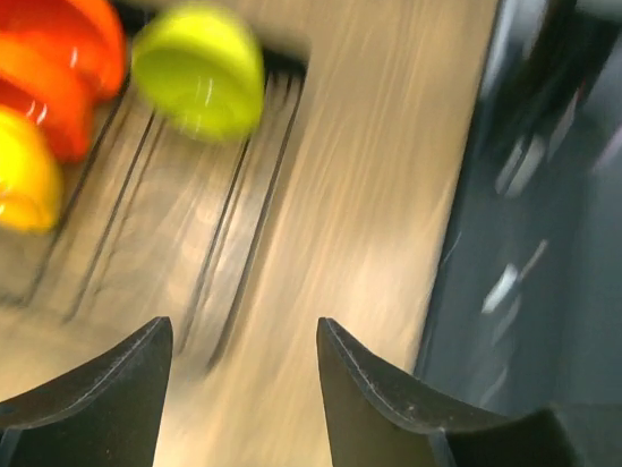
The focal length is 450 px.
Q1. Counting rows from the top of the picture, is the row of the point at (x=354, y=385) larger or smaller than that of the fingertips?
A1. The row number is larger for the point at (x=354, y=385).

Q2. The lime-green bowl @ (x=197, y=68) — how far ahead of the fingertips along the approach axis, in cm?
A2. Around 28.3 centimeters forward.

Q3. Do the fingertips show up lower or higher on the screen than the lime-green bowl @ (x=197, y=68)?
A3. The fingertips are lower in the photo.

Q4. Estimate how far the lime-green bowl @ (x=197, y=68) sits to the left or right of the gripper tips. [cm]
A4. It comes to 4.7 centimeters to the left.

